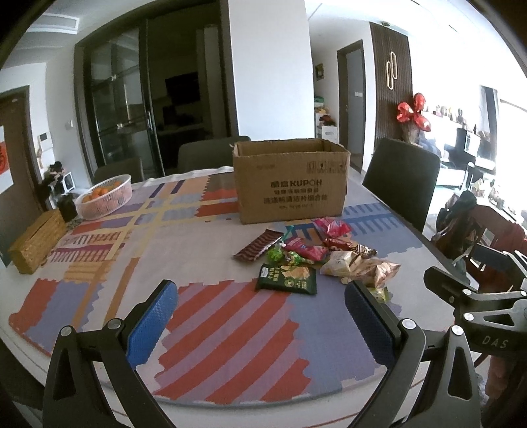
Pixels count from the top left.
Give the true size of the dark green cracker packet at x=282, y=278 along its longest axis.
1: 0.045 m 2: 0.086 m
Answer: 2
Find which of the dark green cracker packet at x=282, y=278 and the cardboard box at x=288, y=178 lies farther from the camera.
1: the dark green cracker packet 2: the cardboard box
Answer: 2
